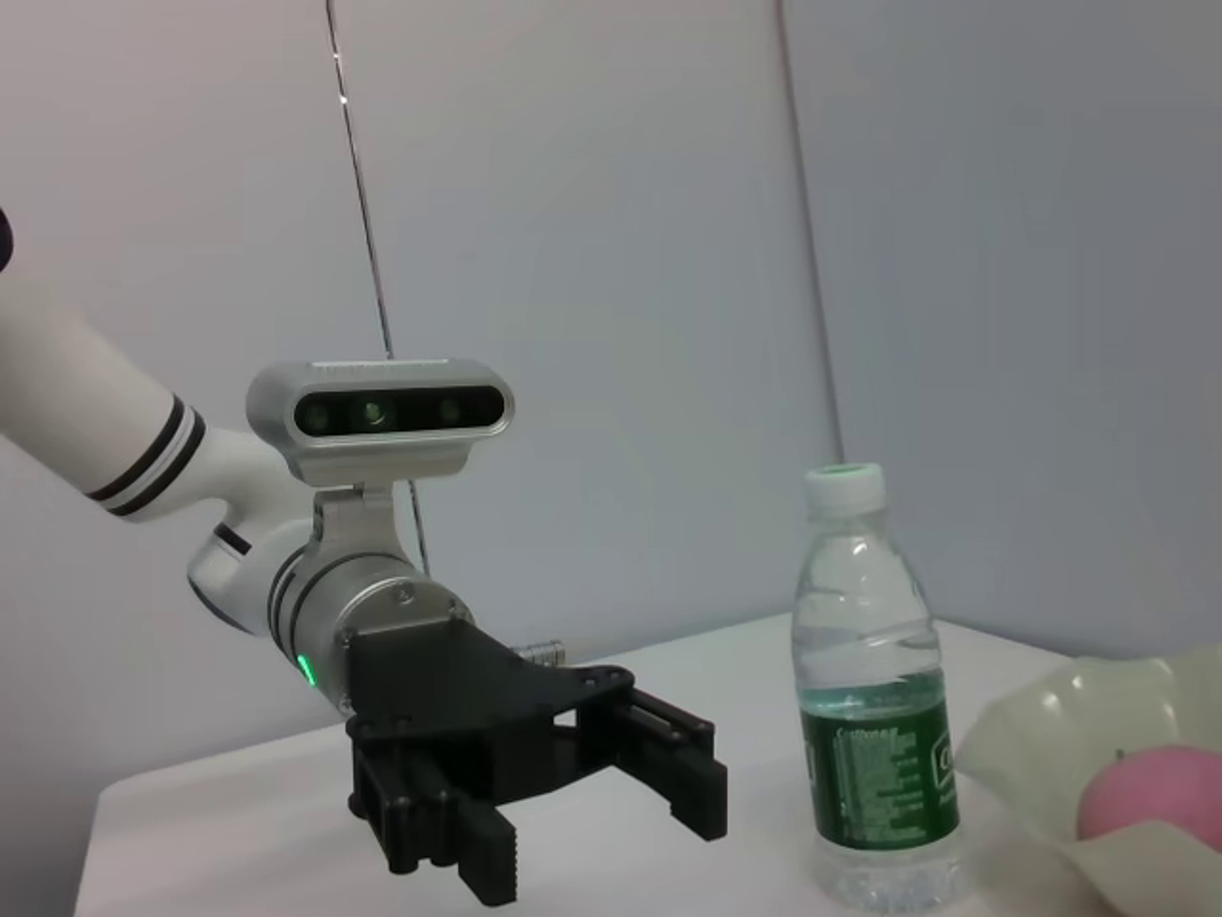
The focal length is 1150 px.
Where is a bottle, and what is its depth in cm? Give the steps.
Location: (873, 709)
Edge pixels: (796, 698), (944, 683)
Size in pixels = √((944 - 796)² + (698 - 683)²) = 149 px
Real size ≈ 5.9 cm
Depth = focal length × real size / size in pixels = 1150 × 5.9 / 149 = 45.5 cm
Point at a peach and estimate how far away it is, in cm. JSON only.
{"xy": [1150, 791], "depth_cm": 42.5}
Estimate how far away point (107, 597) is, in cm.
78.5
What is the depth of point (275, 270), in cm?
81.6
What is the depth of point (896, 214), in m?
0.843
